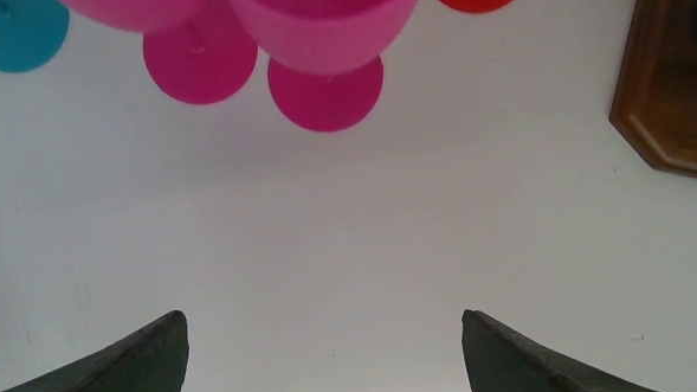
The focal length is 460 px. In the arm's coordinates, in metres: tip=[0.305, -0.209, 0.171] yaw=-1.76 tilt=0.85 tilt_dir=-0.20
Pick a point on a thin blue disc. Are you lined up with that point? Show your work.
Thin blue disc: pixel (11, 26)
Going straight down, the gripper lands at: (326, 286)
Error right in the picture ≈ -0.203 m
Error up in the picture ≈ 0.172 m
Picture right, in the arm's axes = (cos(yaw), sin(yaw)) = (cos(-1.76), sin(-1.76)) = (-0.188, -0.982)
Picture up, in the arm's axes = (-sin(yaw), cos(yaw)) = (0.982, -0.188)
Move = error right · picture right + error up · picture up = -0.203 · (-0.188, -0.982) + 0.172 · (0.982, -0.188) = (0.207, 0.167) m
New position = tip + move = (0.305, -0.209) + (0.207, 0.167) = (0.512, -0.042) m
Distance to move = √(0.207² + 0.167²) = 0.266 m
Lined up (within 0.02 m)? 0.266 ≥ 0.02, so no
